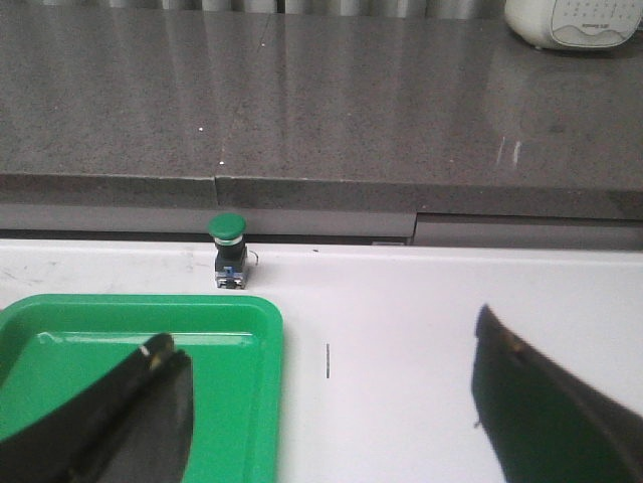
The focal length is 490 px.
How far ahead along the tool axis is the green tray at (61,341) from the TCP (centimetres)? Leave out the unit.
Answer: 30.3
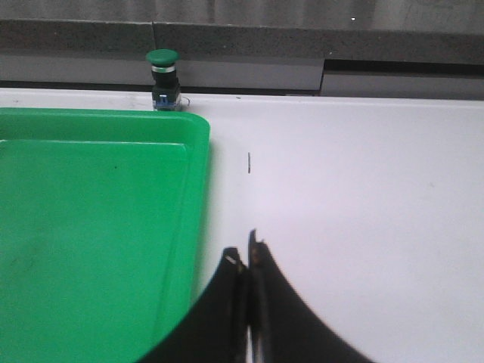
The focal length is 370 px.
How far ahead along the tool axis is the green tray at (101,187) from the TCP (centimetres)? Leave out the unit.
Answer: 22.7
